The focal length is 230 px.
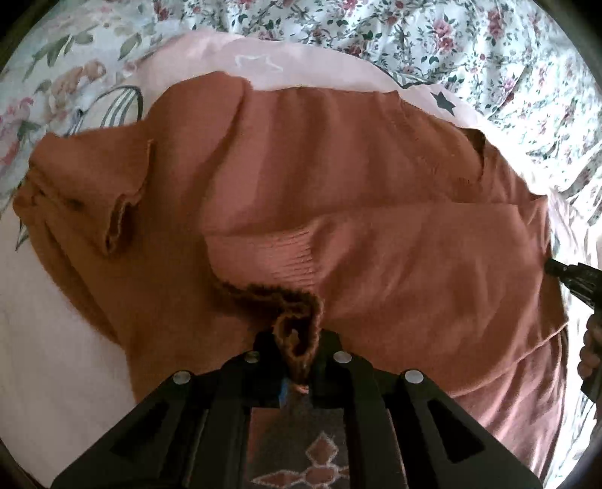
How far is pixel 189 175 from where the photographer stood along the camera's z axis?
0.442ft

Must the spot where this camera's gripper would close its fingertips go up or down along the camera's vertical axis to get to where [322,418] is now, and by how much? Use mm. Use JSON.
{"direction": "down", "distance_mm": 61}

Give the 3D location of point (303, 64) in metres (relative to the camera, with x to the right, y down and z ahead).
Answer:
(0.008, -0.221, 0.210)

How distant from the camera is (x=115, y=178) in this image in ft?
0.401

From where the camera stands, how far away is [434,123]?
0.195 meters

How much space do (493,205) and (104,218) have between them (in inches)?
13.23

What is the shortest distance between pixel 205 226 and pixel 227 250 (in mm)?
26

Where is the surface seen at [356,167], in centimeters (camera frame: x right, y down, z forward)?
(4.3, -6.1, 15.7)

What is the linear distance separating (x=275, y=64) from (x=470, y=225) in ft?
0.859

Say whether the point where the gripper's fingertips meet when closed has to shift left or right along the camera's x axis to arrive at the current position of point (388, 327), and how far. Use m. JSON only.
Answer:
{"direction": "right", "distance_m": 0.054}

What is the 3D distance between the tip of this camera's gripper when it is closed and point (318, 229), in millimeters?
49

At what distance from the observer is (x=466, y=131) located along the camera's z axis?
0.213m

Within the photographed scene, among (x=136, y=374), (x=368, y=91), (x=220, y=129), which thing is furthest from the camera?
(x=368, y=91)

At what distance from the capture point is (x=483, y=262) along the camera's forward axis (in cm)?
14.6

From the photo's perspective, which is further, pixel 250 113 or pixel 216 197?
pixel 250 113

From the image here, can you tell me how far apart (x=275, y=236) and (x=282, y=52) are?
26.2 cm

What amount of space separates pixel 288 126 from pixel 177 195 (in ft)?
0.339

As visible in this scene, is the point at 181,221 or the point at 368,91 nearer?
the point at 181,221

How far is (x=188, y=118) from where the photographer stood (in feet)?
0.469

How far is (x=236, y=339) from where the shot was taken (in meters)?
0.110

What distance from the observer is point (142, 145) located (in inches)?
5.43

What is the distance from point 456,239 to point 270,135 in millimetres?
165

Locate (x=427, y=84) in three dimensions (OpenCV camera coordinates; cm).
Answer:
(19.8, -25.3, 24.2)

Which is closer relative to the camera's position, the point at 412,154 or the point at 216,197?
the point at 216,197

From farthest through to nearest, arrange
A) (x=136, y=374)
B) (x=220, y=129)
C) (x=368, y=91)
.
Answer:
1. (x=368, y=91)
2. (x=220, y=129)
3. (x=136, y=374)

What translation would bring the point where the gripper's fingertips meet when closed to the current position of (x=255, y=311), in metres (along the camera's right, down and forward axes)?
(-0.021, -0.004, -0.015)

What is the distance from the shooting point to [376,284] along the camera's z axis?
0.129 m
